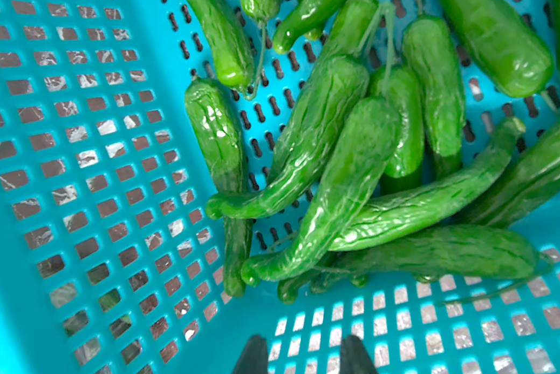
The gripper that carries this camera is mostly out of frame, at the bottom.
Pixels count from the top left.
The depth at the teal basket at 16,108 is 5.5 inches.
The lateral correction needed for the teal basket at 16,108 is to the left.
